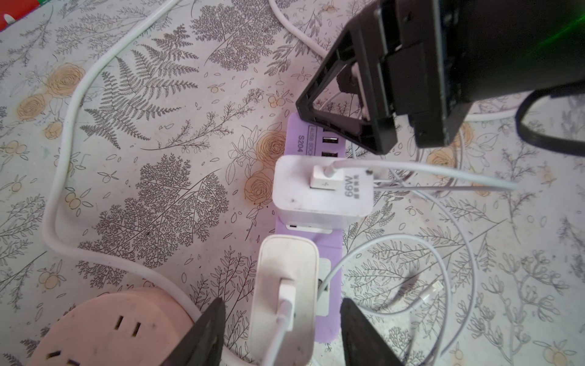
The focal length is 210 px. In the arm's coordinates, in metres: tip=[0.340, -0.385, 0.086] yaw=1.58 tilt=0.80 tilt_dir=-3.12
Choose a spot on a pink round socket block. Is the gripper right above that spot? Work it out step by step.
Pink round socket block: pixel (129, 327)
Spot straight below the gripper: (283, 309)
Gap right in the picture: about -0.098 m
Gap up in the picture: about -0.016 m
Picture right, in the arm's axes = (cos(yaw), sin(yaw)) = (cos(1.58), sin(1.58)) = (-0.009, 1.000)
Picture up, in the arm's axes = (-sin(yaw), cos(yaw)) = (-1.000, -0.009)
Move = gap right * picture right + gap up * picture up = -0.098 * (-0.009, 1.000) + (-0.016) * (-1.000, -0.009) = (0.017, -0.098) m
New position = tip + move = (0.340, -0.385) + (0.017, -0.098) = (0.357, -0.483) m
Distance to move = sqrt(0.017^2 + (-0.098)^2) = 0.099 m
Lined up (within 0.02 m)? 0.099 >= 0.02, so no
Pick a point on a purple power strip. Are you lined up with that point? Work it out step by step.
Purple power strip: pixel (309, 140)
Spot straight below the gripper: (283, 309)
Gap right in the picture: about 0.021 m
Gap up in the picture: about 0.104 m
Picture right, in the arm's axes = (cos(yaw), sin(yaw)) = (cos(1.58), sin(1.58)) = (-0.009, 1.000)
Picture up, in the arm's axes = (-sin(yaw), cos(yaw)) = (-1.000, -0.009)
Move = gap right * picture right + gap up * picture up = 0.021 * (-0.009, 1.000) + 0.104 * (-1.000, -0.009) = (-0.104, 0.020) m
New position = tip + move = (0.340, -0.385) + (-0.104, 0.020) = (0.236, -0.365) m
Distance to move = sqrt((-0.104)^2 + 0.020^2) = 0.106 m
Lined up (within 0.02 m)? 0.106 >= 0.02, so no
